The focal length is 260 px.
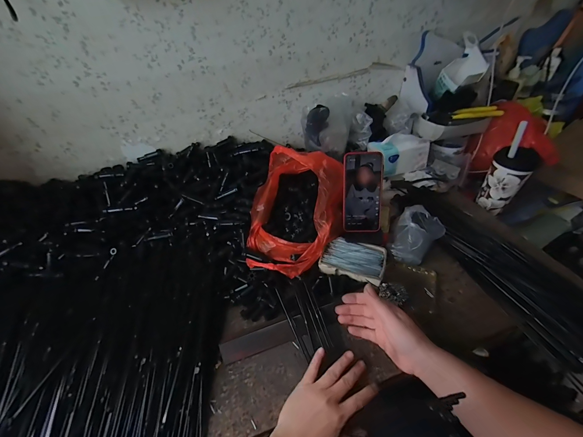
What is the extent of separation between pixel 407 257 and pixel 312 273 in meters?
0.202

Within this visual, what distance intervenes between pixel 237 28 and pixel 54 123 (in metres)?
0.484

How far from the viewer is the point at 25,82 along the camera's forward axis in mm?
549

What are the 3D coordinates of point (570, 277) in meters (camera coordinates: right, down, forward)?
(0.536, 0.113, 0.499)

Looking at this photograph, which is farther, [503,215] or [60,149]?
[503,215]

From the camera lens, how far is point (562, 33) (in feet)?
2.716

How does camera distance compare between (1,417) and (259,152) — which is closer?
(1,417)

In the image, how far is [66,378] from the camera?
0.390 meters

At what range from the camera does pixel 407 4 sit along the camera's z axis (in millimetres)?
681

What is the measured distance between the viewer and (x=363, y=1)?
2.112ft

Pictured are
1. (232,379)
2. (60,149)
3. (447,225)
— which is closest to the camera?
(232,379)

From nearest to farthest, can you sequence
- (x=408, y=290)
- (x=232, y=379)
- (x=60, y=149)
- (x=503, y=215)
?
(x=232, y=379)
(x=408, y=290)
(x=60, y=149)
(x=503, y=215)

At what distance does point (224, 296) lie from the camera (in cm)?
50.8

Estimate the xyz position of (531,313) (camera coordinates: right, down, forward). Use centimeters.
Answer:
(41.5, 16.5, 44.8)

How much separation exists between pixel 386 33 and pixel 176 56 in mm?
551

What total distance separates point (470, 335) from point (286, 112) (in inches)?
26.94

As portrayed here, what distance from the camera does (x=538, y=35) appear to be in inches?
33.65

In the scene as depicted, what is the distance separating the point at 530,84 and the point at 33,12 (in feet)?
4.513

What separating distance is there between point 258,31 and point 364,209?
0.493m

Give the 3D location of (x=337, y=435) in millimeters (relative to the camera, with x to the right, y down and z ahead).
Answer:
(60, 282, 337)

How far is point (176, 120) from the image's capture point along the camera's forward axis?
690 mm

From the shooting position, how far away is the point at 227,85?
670 millimetres
